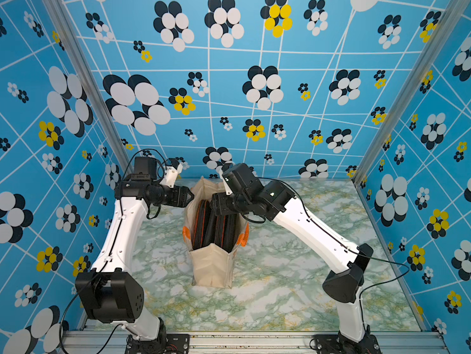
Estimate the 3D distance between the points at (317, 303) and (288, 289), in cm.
10.7
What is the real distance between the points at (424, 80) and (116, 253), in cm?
112.0
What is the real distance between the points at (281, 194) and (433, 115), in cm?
69.8
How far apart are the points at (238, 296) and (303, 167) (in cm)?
72.8
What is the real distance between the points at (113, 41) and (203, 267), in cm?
82.0
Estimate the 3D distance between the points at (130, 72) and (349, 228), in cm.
108.8
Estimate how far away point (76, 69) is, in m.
0.814
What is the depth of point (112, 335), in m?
0.460
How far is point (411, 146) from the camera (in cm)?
90.4
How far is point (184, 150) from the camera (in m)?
1.140
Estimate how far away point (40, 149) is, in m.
0.669
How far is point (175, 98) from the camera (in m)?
0.932
